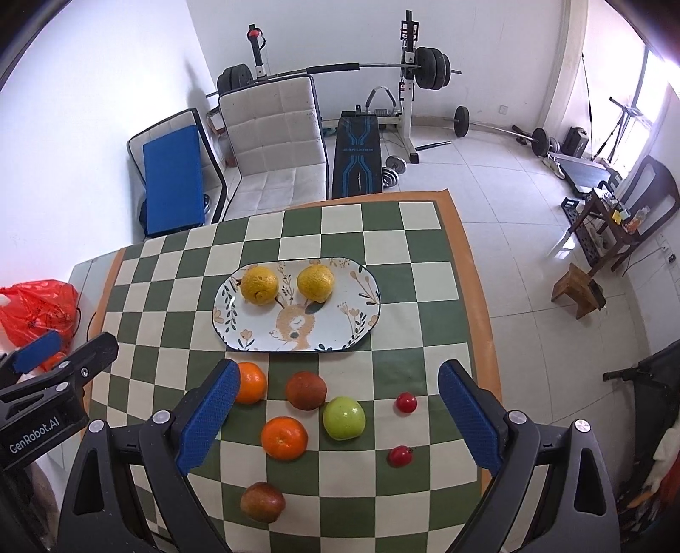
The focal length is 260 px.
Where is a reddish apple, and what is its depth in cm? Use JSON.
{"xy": [262, 502], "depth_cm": 24.7}
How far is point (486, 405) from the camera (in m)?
0.074
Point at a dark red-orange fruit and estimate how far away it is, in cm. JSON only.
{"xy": [306, 390], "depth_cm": 32.4}
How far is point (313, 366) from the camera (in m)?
0.384
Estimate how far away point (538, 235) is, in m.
1.309
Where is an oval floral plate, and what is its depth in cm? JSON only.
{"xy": [357, 323], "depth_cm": 39.8}
